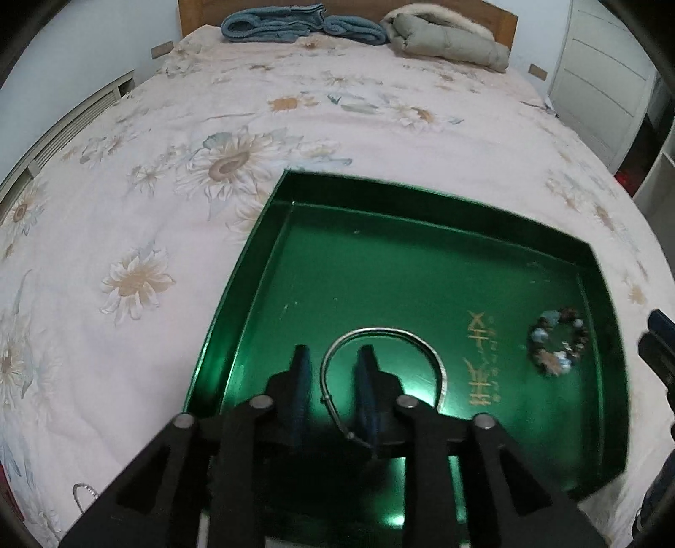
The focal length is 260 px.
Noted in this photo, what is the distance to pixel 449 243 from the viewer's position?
186 mm

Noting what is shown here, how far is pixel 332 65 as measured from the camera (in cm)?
50.2

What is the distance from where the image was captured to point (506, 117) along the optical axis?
39.8cm

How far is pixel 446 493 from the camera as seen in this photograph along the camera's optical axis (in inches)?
1.59

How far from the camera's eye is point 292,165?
9.18 inches

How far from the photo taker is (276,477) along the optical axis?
0.103 metres

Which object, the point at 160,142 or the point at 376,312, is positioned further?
the point at 160,142

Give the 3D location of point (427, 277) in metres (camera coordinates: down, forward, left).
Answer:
(-0.004, 0.170, -0.063)

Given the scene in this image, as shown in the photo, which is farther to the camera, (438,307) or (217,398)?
(438,307)

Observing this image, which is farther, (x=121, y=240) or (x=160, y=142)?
(x=160, y=142)

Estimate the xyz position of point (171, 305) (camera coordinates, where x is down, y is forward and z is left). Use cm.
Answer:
(1.5, 15.1, 11.1)

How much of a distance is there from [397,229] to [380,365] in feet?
0.345

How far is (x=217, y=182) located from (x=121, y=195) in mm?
145

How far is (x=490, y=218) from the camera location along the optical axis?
0.178 metres

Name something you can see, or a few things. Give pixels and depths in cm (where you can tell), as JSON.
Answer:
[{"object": "green tray", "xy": [261, 269], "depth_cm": 16.4}, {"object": "wardrobe", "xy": [607, 84]}, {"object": "silver bangle", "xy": [422, 341]}, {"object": "floral sheet", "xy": [168, 177], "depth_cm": 23.2}]

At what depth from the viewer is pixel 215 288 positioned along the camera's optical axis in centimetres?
15.9

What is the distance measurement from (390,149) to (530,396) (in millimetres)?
269

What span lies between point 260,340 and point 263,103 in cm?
38.4
